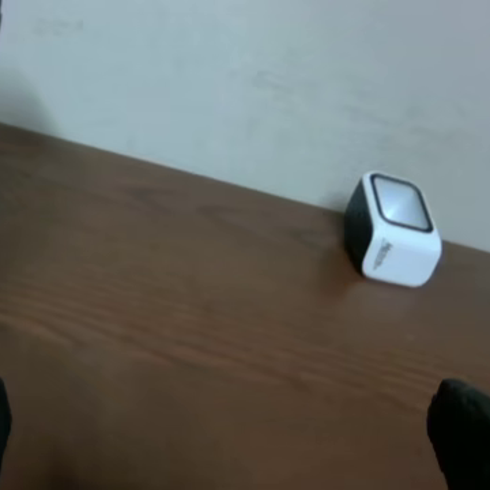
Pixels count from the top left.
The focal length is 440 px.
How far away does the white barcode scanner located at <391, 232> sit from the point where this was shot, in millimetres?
Close to 473 mm.
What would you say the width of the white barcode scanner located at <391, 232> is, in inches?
Approximately 4.7 in.
